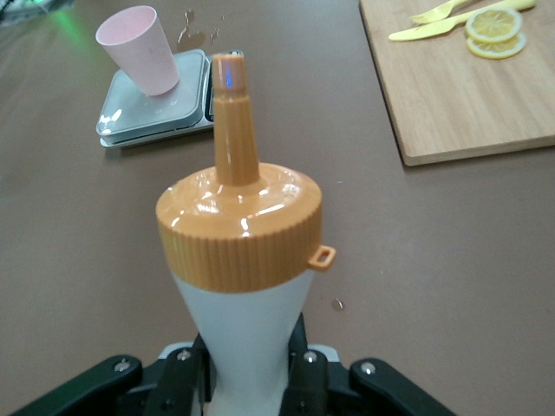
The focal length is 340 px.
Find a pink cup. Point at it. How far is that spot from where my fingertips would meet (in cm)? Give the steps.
Where the fingertips would meet: at (257, 331), depth: about 16.4 cm
Pink cup: at (126, 30), depth: about 40.6 cm
Forward = object depth - fingertip depth = 40.6 - 16.4 = 24.2 cm
Right of the fingertips: about -17.7 cm
Down from the fingertips: about -27.8 cm
Distance = sqrt(forward^2 + right^2 + down^2) = sqrt(24.2^2 + (-17.7)^2 + (-27.8)^2) = 40.9 cm
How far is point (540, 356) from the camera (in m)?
0.243
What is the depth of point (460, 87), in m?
0.366
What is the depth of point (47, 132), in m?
0.529
